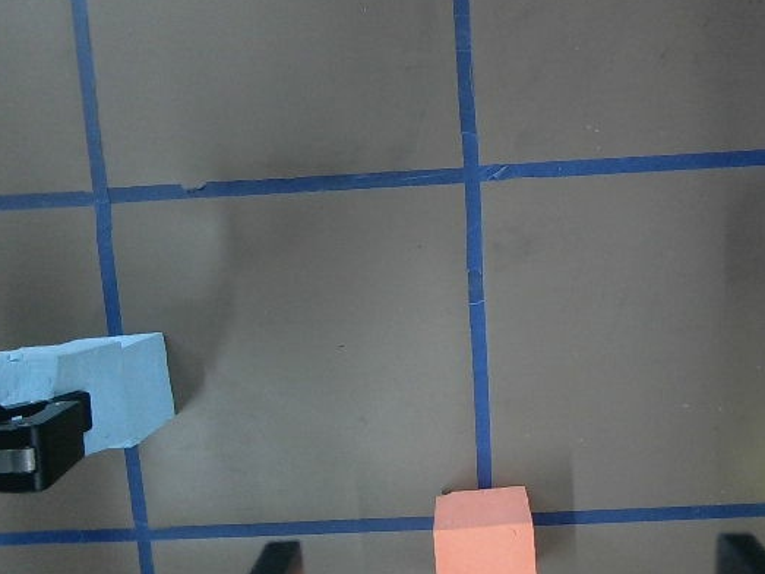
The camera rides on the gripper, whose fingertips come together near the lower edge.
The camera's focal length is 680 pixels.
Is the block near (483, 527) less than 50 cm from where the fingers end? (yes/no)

Yes.

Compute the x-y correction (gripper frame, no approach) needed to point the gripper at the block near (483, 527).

Right by 0.4 cm; down by 9.8 cm.

